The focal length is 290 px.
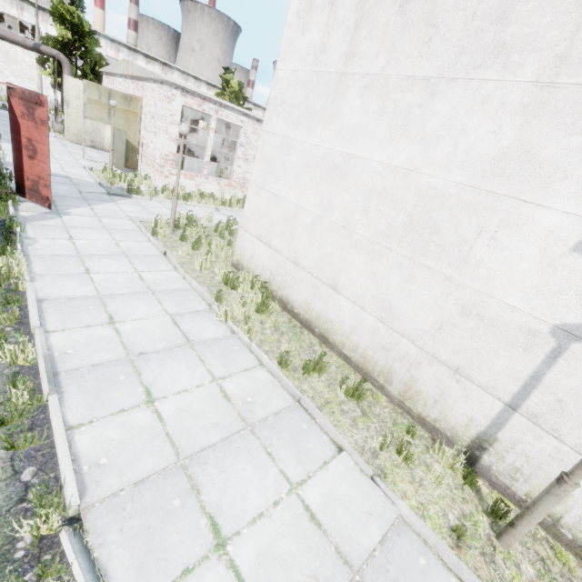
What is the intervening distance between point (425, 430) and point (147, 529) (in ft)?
14.6

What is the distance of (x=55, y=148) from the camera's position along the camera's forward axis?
17.0 meters

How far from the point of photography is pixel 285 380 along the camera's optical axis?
5066 millimetres

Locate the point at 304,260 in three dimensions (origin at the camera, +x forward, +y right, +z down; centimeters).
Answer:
(696, 32, -73)

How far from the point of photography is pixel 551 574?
11.8 ft

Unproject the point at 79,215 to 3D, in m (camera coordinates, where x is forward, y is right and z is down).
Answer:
(9.29, -6.75, -2.42)

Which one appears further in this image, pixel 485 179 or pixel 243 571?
pixel 485 179

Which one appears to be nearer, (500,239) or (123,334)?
(500,239)

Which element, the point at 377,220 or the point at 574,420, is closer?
the point at 574,420

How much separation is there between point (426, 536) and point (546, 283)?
11.6ft

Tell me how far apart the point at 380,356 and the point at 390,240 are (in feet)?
7.40

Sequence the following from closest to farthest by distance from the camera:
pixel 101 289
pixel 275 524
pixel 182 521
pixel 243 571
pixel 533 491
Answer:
pixel 243 571, pixel 182 521, pixel 275 524, pixel 533 491, pixel 101 289

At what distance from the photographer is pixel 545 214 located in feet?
12.5

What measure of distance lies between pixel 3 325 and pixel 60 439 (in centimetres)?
256

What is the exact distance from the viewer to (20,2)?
99.4 ft

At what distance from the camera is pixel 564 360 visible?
381 centimetres

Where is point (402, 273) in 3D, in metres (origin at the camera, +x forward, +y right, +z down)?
(5.26, 2.01, -0.32)

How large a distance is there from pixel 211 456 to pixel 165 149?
52.2 ft

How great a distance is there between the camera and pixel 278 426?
171 inches

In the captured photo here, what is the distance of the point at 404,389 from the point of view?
543cm

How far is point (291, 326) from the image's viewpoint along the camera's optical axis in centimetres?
704

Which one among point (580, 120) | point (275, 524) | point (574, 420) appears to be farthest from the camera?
point (574, 420)

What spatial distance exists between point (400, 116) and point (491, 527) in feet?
20.9
